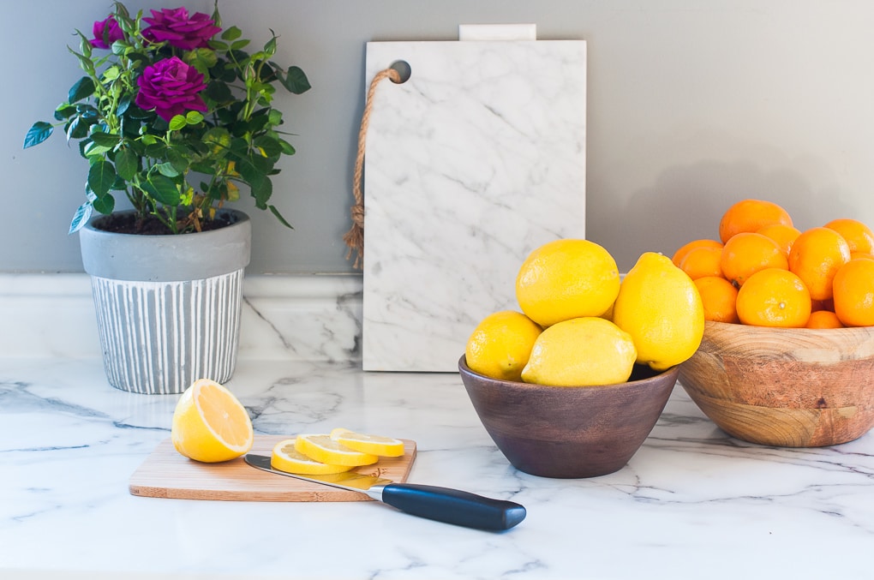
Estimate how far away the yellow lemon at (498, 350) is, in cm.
131.5
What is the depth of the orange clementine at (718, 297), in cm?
138.9
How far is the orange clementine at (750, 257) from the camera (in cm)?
139.1
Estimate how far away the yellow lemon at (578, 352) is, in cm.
128.0
